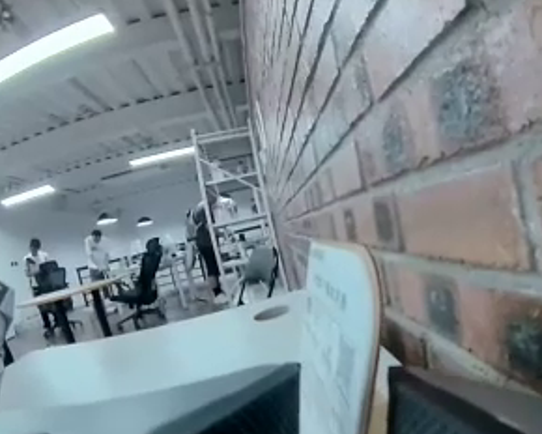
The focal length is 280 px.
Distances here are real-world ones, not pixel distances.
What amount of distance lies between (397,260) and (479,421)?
183mm

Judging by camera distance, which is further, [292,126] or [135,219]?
[135,219]

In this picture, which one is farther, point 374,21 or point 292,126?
point 292,126

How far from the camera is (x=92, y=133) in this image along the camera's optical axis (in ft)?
12.575

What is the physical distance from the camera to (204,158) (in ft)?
9.716

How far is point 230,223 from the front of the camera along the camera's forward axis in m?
3.114

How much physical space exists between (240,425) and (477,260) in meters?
0.132

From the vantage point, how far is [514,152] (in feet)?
0.275

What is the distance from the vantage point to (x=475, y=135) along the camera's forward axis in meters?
0.105

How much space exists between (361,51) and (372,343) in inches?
8.59

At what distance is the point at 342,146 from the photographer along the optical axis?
306 millimetres

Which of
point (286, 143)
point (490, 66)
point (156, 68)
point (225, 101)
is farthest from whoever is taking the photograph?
point (225, 101)

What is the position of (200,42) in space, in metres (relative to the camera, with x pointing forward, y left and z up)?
(2.326, 0.675, 1.513)

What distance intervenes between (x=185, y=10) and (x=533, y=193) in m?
2.670

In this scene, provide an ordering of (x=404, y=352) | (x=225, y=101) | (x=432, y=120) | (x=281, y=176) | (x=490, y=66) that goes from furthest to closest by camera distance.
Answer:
(x=225, y=101), (x=281, y=176), (x=404, y=352), (x=432, y=120), (x=490, y=66)

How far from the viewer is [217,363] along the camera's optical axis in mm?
300

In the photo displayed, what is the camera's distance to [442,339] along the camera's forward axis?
170mm

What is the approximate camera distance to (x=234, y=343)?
0.348m

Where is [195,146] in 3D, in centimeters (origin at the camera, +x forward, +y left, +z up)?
(289.9, 77.9, 70.2)

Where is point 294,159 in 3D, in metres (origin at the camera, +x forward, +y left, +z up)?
(0.684, -0.054, 0.139)

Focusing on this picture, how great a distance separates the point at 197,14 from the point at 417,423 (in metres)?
2.570

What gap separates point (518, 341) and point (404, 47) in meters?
0.179

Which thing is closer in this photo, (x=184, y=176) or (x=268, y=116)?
(x=268, y=116)
